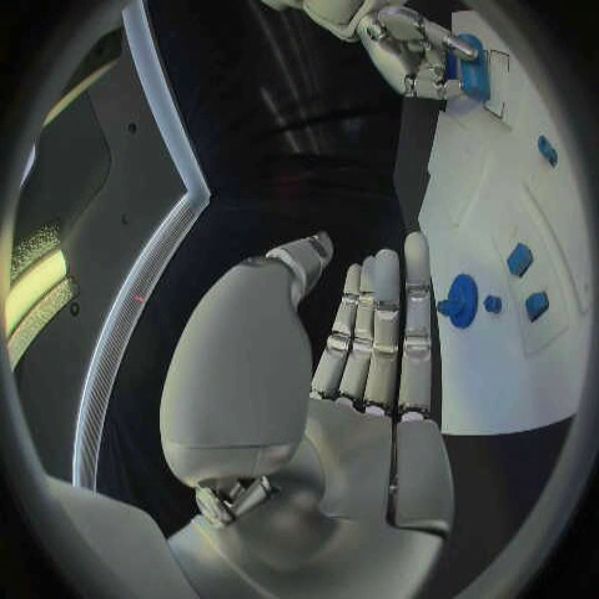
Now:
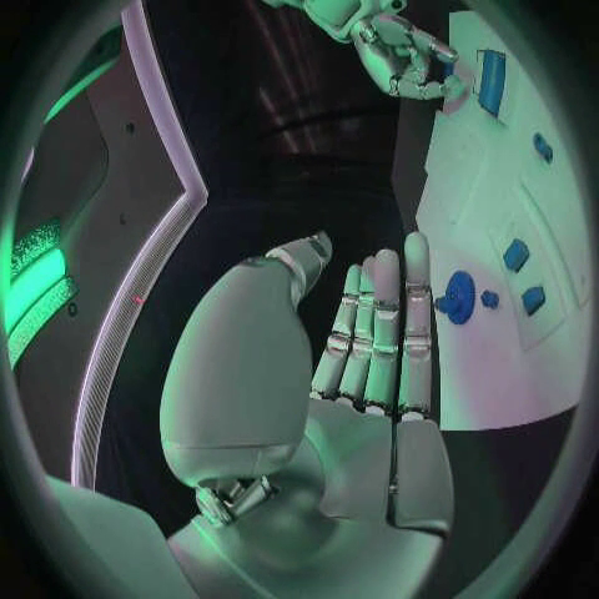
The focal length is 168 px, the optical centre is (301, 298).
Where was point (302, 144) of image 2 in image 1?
[304, 144]
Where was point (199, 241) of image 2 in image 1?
[200, 241]
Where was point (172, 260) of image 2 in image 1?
[174, 260]
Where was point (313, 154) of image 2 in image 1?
[315, 154]
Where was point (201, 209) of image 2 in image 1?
[203, 209]
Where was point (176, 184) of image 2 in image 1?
[178, 184]
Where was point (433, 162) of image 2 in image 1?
[436, 163]
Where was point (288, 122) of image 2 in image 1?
[290, 123]
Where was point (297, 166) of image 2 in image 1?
[298, 167]
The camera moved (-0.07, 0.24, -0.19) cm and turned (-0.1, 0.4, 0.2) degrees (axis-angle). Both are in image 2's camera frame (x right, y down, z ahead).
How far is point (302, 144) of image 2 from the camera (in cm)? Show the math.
In image 1: (304, 144)
Lens distortion: too large to triangulate
Estimated depth ≈ 80.7 cm
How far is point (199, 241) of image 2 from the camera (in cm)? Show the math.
In image 1: (200, 241)
Lens distortion: too large to triangulate
Estimated depth ≈ 108.3 cm
